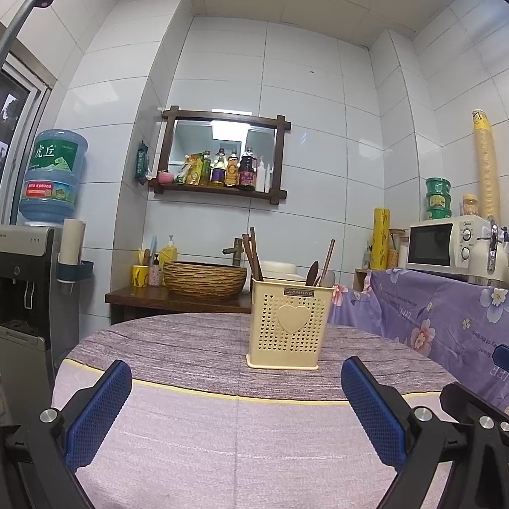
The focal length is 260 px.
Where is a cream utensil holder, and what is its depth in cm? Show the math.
Position in the image: (289, 326)
Endpoints: (250, 323), (325, 329)
Span in the image = sqrt((325 - 250)^2 + (329 - 323)^2) = 75 px
Real span ≈ 13.3 cm
Depth = focal length * real span / span in the image = 260 * 13.3 / 75 = 46.1 cm
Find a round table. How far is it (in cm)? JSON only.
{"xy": [193, 469], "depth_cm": 19.3}
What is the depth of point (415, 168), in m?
1.11
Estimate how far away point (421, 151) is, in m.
1.07
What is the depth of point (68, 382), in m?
0.29
